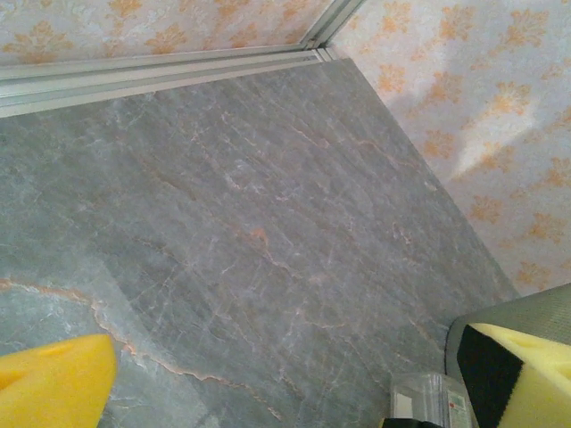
Q1. hey which is further back, pixel (187, 318) or pixel (324, 283)
A1. pixel (324, 283)

Q2. What's the camera depth reading for pixel (139, 346)?
A2. approx. 232 mm

Q3. Give me the range from the camera to pixel (172, 345).
A3. approx. 245 mm

